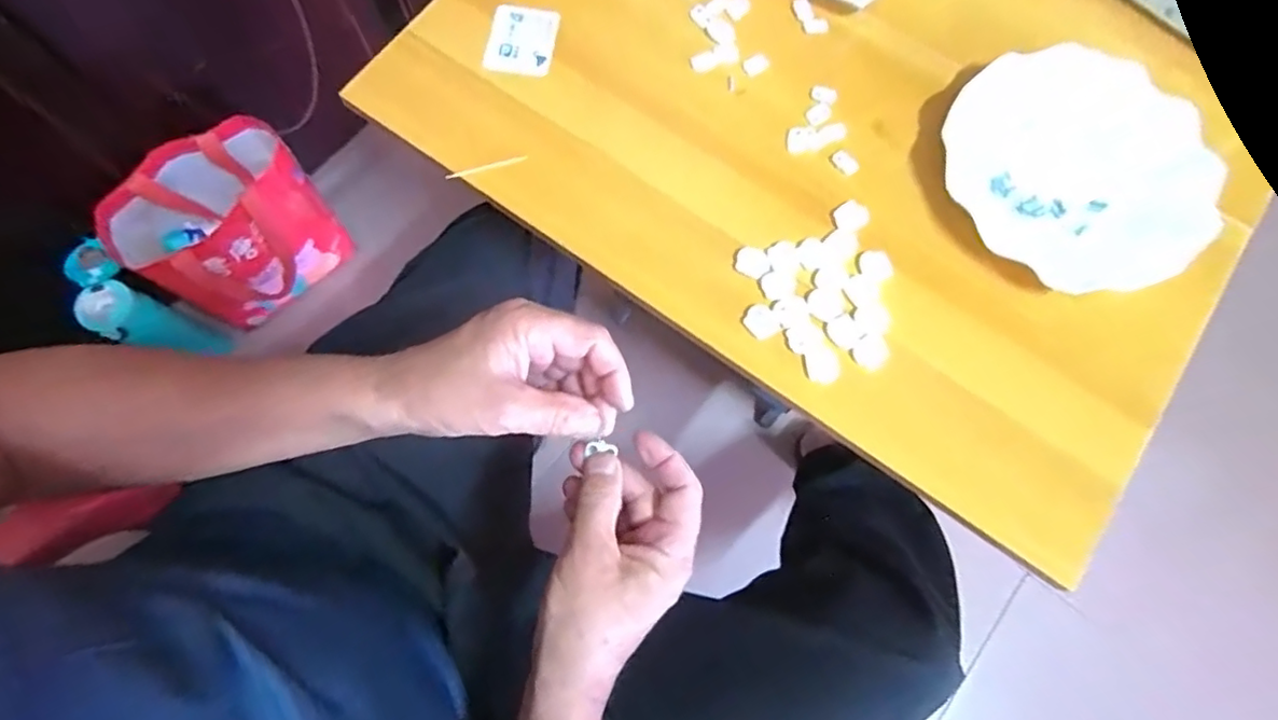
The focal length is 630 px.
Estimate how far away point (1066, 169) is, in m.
0.438
